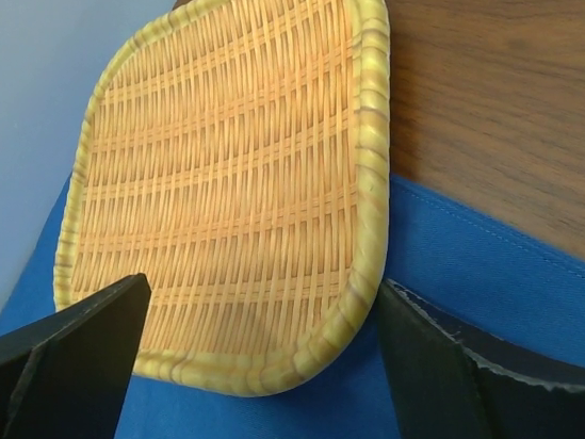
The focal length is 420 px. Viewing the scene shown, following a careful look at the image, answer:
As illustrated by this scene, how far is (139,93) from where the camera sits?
24.8cm

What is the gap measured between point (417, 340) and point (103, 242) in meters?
0.19

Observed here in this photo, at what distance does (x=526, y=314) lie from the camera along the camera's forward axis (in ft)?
0.41

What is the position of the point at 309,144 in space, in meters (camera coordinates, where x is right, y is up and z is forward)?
(0.007, 0.032, 0.178)

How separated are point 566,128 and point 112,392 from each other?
0.527 feet

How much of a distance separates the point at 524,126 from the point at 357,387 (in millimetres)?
107

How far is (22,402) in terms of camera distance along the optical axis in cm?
7.5

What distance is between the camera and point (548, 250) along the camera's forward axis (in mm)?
127

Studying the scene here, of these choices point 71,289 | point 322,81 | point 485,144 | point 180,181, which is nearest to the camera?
point 485,144

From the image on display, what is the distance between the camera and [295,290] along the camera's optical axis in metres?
0.17

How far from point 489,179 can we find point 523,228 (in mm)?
20

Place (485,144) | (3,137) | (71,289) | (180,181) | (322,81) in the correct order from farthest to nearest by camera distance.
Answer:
(3,137)
(71,289)
(180,181)
(322,81)
(485,144)

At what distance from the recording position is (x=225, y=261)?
0.621ft

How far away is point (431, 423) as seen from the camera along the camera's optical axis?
96 mm

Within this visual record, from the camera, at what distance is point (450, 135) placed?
154mm

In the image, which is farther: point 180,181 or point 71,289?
point 71,289

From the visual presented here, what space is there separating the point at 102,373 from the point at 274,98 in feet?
0.45

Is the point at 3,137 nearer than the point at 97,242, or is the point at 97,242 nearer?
the point at 97,242

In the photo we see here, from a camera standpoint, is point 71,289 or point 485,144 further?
point 71,289

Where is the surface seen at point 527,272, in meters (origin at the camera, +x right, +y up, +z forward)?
(0.073, -0.016, 0.129)

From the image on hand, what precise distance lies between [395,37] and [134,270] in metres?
0.17

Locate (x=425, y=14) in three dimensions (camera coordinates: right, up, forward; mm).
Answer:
(55, 86, 173)

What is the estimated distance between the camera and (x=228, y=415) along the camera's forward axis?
175 millimetres
